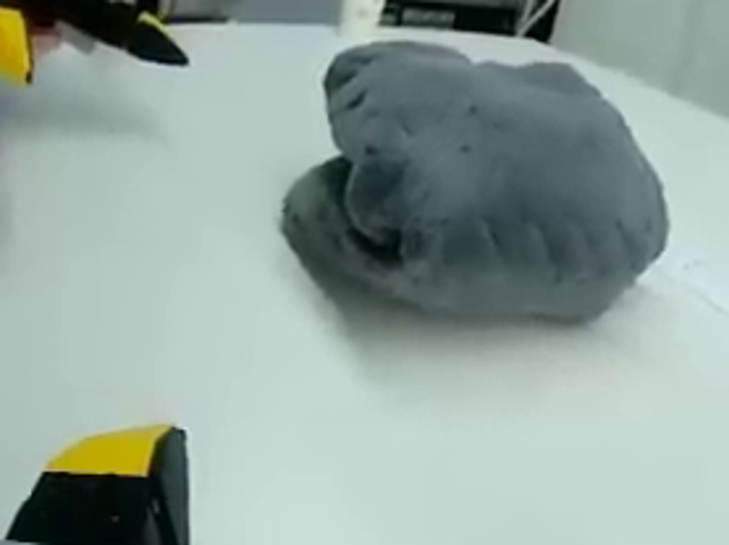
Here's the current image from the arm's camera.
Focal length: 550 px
Need to know the nearer one: the point at (719,305) or the point at (675,402).
Answer:
point at (675,402)
How far does the point at (218,383) lie from the point of view of this shot, in mm? Roughly is fine. Leave out the unit.
Answer:
196
For this image, determine the depth of the point at (431,313). In mm, please. Roughly is fine. Leave out the unit.
Answer:
248
Which one is more distant from the lens: the point at (399,61) or the point at (38,90)?
Answer:
point at (38,90)
In this picture, how far from the camera is the point at (334,85), in mm? Roughly is fine. Leave out the unit.
Answer:
259
What is the Euclidean distance between the point at (431,313) and the point at (38,90), in mm? Roughly is fine. Leave out the unit.
Answer:
400
